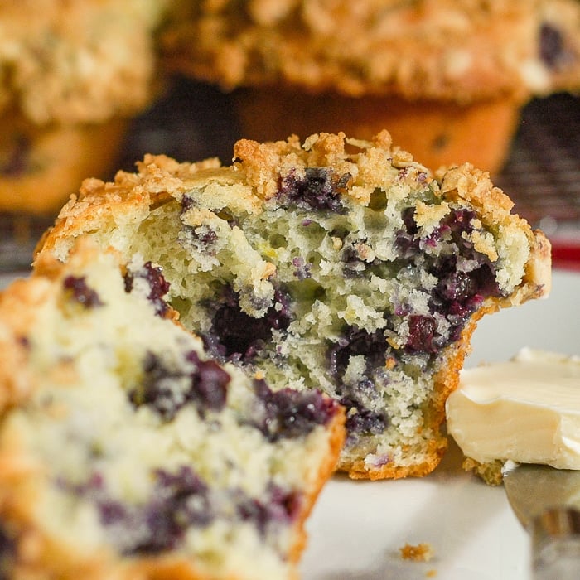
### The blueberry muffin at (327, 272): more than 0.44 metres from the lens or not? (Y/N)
N

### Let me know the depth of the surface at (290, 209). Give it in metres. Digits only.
0.209

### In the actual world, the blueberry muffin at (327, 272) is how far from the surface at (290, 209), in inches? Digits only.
0.5

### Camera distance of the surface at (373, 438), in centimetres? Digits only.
22.2

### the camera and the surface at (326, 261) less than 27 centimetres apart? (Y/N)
Y

